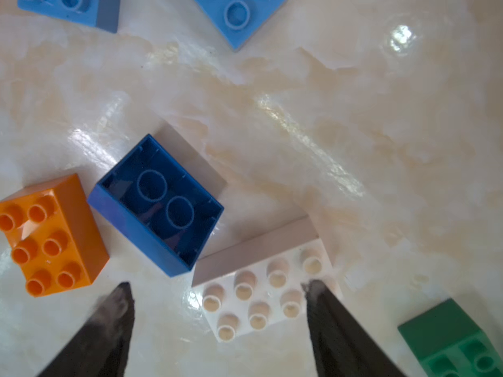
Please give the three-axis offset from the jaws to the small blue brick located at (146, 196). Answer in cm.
2.9 centimeters left, 2.0 centimeters up, 3.1 centimeters forward
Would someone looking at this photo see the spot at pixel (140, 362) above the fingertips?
no
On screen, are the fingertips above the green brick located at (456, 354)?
yes
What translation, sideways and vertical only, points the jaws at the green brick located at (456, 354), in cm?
11.3 centimeters right, 5.1 centimeters down
